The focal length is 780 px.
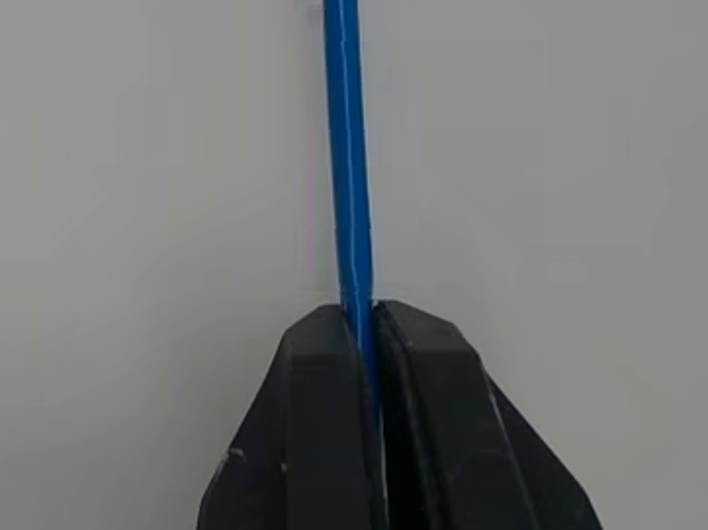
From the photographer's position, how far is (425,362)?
7.6cm

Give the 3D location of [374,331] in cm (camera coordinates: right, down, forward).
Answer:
(0.2, 0.7, 8.8)

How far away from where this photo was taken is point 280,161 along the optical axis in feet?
0.36

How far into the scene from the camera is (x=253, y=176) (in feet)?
0.36

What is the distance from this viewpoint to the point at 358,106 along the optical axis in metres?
0.10

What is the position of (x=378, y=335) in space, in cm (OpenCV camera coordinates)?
(0.3, 0.8, 8.7)

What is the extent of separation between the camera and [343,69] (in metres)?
0.10

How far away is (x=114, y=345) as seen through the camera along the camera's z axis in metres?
0.10

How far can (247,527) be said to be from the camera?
62mm

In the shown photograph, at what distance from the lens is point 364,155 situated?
10.7cm

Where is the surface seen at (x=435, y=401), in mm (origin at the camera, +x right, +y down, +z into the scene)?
(7, 13, 72)

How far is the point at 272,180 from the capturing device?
10.9 centimetres
